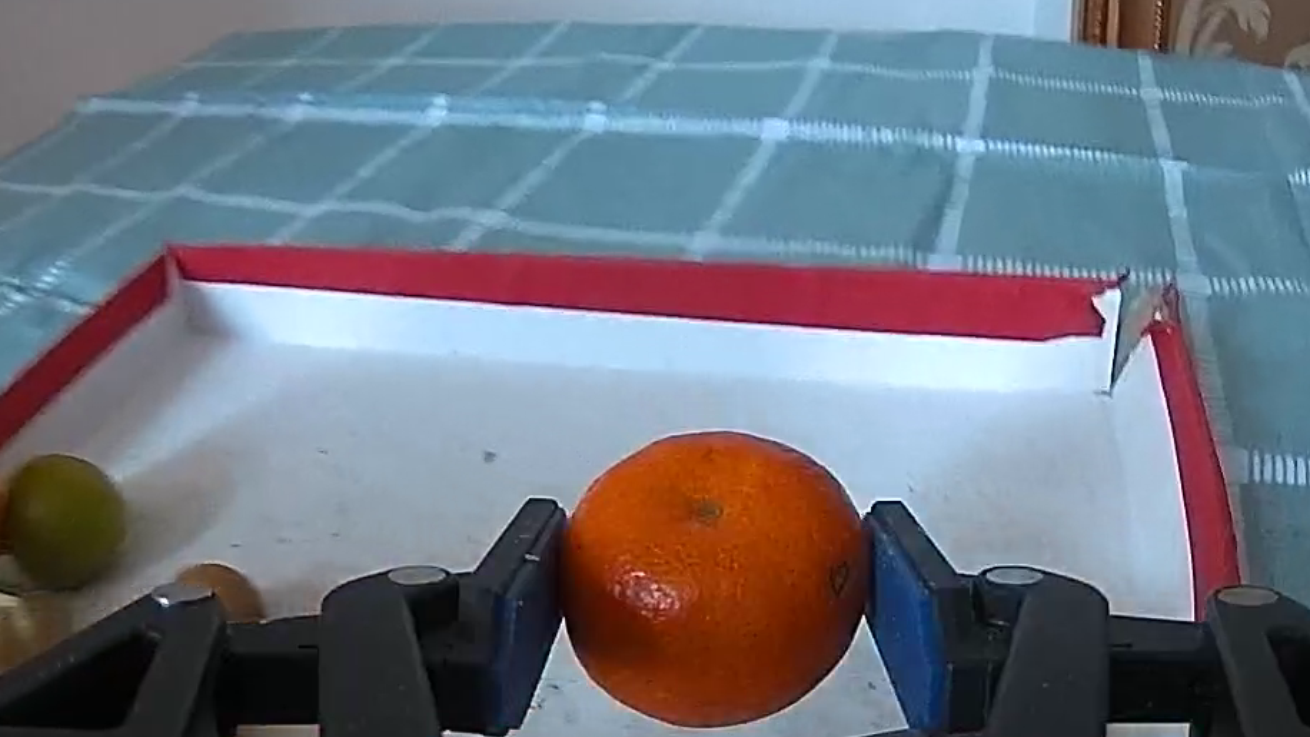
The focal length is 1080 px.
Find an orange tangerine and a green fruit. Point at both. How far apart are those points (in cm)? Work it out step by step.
Orange tangerine: at (715, 577), depth: about 11.2 cm
Green fruit: at (65, 523), depth: about 22.7 cm
Difference in the image plane: about 16.5 cm
Depth difference = 22.7 - 11.2 = 11.5 cm
Distance = sqrt(difference in the image plane^2 + depth difference^2) = sqrt(16.5^2 + 11.5^2) = 20.1 cm
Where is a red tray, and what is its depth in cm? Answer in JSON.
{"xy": [608, 279], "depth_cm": 31.4}
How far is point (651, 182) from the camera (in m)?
0.451
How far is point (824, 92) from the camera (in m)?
0.534
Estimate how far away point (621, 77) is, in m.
0.572
